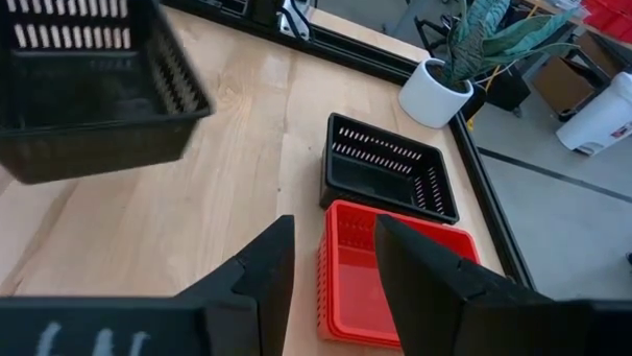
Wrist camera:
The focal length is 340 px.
the black basket at (385, 168) forward distance from tips along the approach axis	0.32 meters
Gripper-view vertical move to the red basket at (359, 289)	down
the black basket at (385, 168) left-right offset from the fingertips	right: 0.10 meters
forward reach from the gripper tips to the red basket at (359, 289)	0.17 meters
the red basket at (359, 289) offset left or right of the fingertips	right: 0.05 meters
